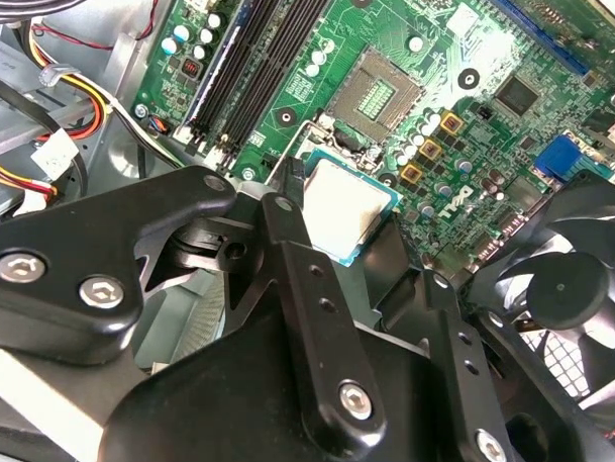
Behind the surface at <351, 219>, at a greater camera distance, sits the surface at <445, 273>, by 12.6 cm.
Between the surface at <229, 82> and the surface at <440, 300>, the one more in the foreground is the surface at <440, 300>.
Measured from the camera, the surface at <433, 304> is 10.8 cm away.
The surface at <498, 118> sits 23.5 cm from the camera.
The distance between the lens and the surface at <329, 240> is 15.6 cm.
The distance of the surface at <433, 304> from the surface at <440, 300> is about 0.5 cm.
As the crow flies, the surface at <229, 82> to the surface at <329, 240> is 12.2 cm.
